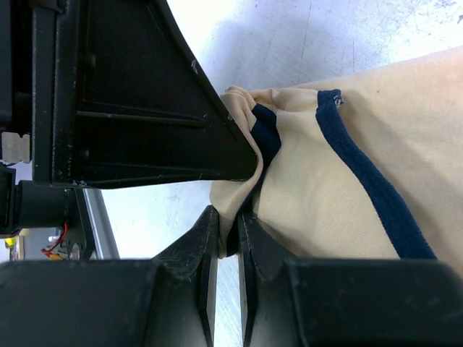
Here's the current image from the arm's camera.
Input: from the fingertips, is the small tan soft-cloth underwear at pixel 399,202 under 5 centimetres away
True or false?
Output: False.
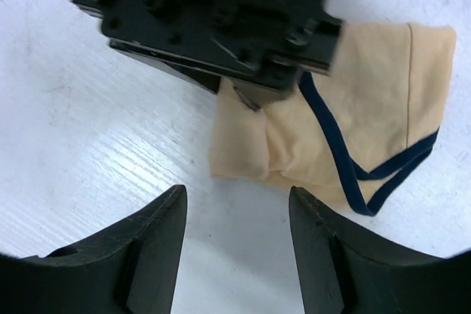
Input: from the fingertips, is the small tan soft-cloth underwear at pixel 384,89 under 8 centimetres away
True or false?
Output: False.
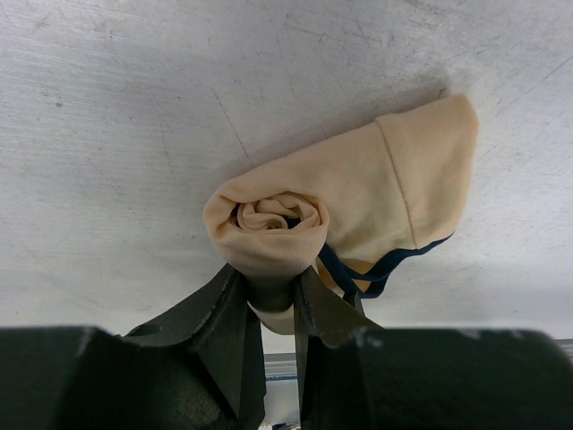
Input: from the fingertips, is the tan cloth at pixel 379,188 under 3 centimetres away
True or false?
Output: False.
